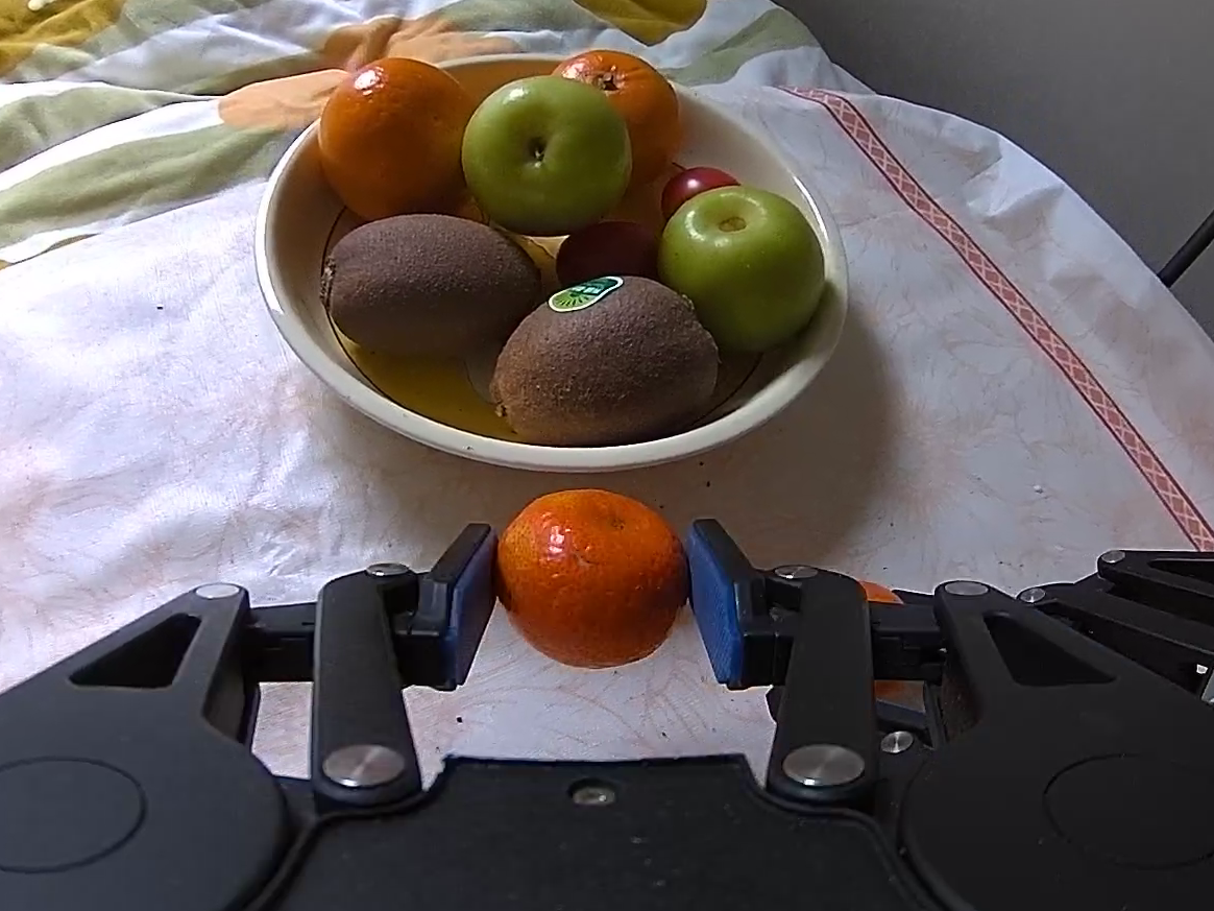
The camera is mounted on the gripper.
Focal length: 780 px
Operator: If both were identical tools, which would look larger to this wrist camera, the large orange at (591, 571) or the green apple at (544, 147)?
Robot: The large orange
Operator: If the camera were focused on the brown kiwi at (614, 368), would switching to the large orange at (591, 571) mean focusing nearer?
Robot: Yes
